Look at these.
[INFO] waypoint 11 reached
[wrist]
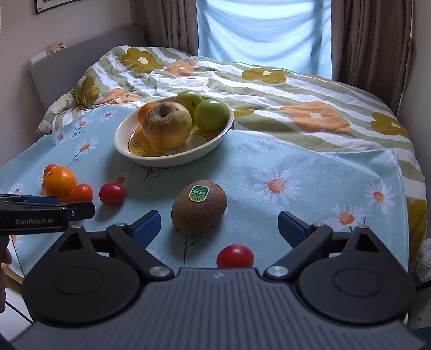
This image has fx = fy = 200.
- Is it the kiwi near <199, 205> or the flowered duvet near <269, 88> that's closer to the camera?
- the kiwi
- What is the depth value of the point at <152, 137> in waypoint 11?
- 0.262 m
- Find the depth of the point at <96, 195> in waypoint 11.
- 0.248 m
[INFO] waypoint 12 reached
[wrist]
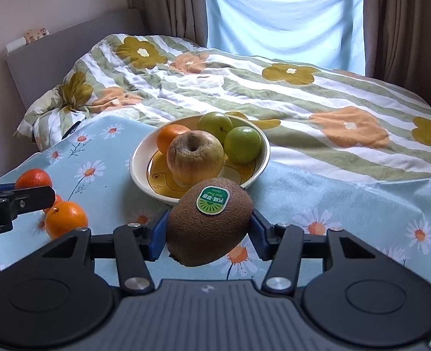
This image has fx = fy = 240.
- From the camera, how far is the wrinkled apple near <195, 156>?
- 0.282 m
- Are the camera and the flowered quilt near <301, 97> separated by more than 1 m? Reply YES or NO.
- NO
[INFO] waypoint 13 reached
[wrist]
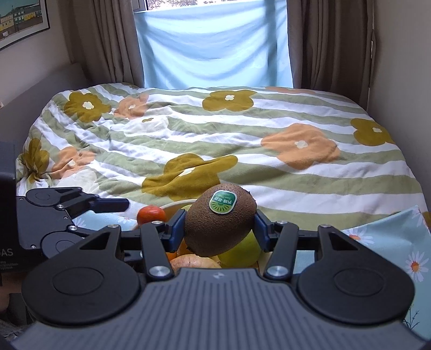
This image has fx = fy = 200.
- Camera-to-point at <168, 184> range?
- 0.577 m
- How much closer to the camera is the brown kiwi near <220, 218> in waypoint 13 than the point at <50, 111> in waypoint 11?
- 0.777 m
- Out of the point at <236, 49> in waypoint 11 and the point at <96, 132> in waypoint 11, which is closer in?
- the point at <96, 132> in waypoint 11
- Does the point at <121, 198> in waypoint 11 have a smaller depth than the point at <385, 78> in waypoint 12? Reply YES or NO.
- YES
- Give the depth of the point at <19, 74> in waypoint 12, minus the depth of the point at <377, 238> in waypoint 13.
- 0.672 m
